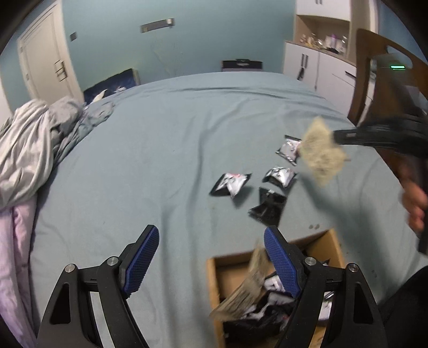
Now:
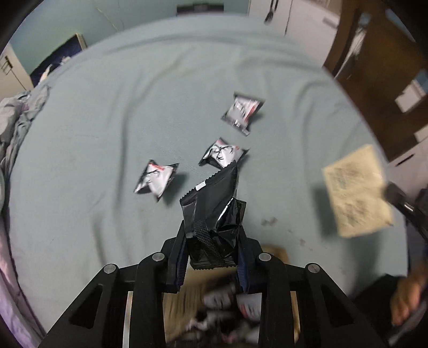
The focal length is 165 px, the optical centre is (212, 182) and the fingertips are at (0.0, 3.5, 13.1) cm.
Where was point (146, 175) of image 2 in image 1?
[222, 181]
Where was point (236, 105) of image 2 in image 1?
[287, 143]
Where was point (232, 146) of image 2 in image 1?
[288, 168]
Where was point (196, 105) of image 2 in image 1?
[257, 141]
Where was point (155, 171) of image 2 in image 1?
[231, 178]
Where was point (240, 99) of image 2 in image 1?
[290, 139]
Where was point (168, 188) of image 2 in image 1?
[239, 193]
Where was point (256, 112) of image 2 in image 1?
[301, 149]
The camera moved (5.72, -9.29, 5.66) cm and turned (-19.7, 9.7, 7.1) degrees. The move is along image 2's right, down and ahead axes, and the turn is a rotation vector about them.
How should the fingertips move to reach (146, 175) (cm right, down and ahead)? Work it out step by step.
Same point in image 1: (222, 181)
Lens distortion: small
Corrected for the turn = (222, 181) rotated by (19.7, -9.7, -7.1) degrees = (190, 122)
Disparity in y = 122 - 175 = -53 px
Pixels from centre = 122 - 182 = -60 px
Depth = (focal length * move down - pixels from centre * move ahead) / disparity = (165 * (-9.29) - (-60) * 5.66) / (-53) = (-1532.85 - (-339.6)) / (-53) = -1193.25 / (-53) = 22.5 cm
Right of the camera ≈ -9.5 cm
Down from the camera ≈ -1.0 cm
Offset = (right, down, depth) - fingertips = (-9.5, -1.0, 22.5) - (0.0, 3.5, 13.1) = (-9.5, -4.5, 9.4) cm
Is that point where the fingertips would close? no
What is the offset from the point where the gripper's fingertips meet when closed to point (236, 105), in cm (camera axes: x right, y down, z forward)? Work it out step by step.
Same point in image 1: (287, 143)
Lens distortion: small
Corrected for the turn = (287, 143) rotated by (19.7, -9.7, -7.1) degrees = (255, 71)
Disparity in y = 71 - 105 = -34 px
Pixels from centre = 71 - 182 = -111 px
Depth = (focal length * move down - pixels from centre * move ahead) / disparity = (165 * (-9.29) - (-111) * 5.66) / (-34) = (-1532.85 - (-628.26)) / (-34) = -904.59 / (-34) = 26.6 cm
Right of the camera ≈ 4.2 cm
Down from the camera ≈ -13.6 cm
Offset = (right, down, depth) - fingertips = (4.2, -13.6, 26.6) - (0.0, 3.5, 13.1) = (4.2, -17.1, 13.5) cm
Is that point where the fingertips would close? no
